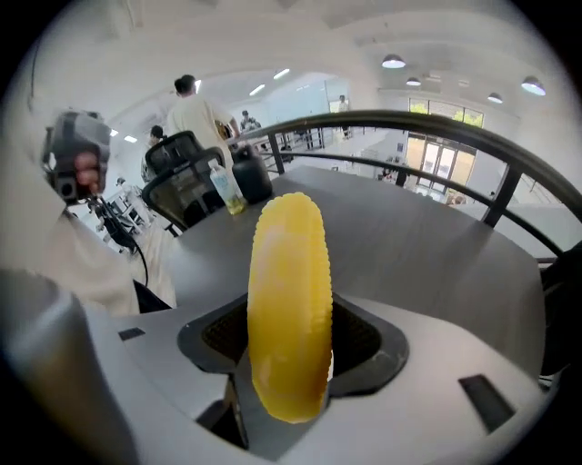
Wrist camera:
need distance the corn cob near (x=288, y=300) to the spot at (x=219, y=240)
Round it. About 43 centimetres.
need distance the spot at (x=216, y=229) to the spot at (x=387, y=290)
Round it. About 54 centimetres.
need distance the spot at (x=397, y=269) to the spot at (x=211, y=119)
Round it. About 123 centimetres.
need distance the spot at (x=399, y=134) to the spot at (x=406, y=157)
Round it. About 61 centimetres.
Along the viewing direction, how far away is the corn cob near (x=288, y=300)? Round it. About 7 centimetres.
